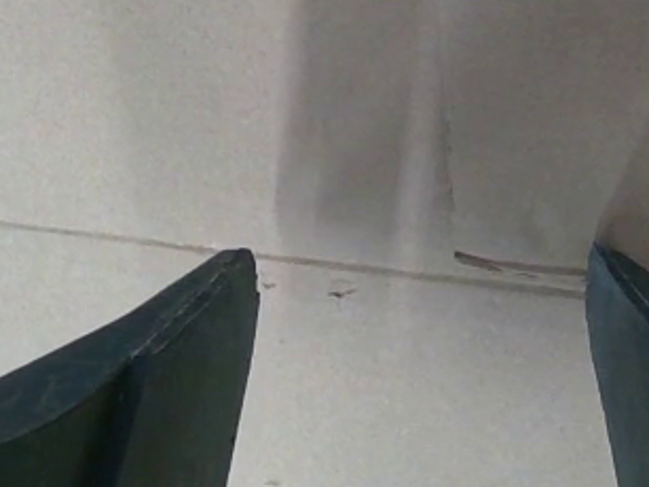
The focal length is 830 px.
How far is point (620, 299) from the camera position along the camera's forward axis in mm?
121

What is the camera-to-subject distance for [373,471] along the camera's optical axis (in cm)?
19.6

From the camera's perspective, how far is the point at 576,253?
0.480ft

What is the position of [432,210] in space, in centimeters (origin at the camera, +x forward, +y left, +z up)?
(15.4, -2.0, 0.6)

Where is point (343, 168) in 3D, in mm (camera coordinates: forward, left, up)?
(157, -4, 14)

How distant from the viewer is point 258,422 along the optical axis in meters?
0.203

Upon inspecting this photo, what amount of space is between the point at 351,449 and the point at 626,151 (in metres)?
0.098

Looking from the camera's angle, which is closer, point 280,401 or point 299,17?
point 299,17

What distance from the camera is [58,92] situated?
6.87 inches

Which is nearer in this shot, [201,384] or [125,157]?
[201,384]

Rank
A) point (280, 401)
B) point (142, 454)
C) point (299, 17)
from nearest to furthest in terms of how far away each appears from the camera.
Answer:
point (142, 454)
point (299, 17)
point (280, 401)

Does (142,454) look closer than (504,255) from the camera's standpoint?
Yes

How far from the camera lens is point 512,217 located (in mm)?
148

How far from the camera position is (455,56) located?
0.447 ft

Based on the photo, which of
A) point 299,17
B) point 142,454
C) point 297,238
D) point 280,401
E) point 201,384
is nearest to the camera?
point 142,454

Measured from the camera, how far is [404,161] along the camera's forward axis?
15.1 centimetres

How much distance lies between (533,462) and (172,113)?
103mm

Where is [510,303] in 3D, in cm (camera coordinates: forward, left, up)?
(15.8, -3.6, -1.1)

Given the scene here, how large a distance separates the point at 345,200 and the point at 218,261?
3.0 cm

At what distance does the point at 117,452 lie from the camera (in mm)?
91

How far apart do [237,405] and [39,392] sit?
5.4 cm

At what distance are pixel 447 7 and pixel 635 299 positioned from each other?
5.5 cm

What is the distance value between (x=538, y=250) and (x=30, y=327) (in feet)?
0.431
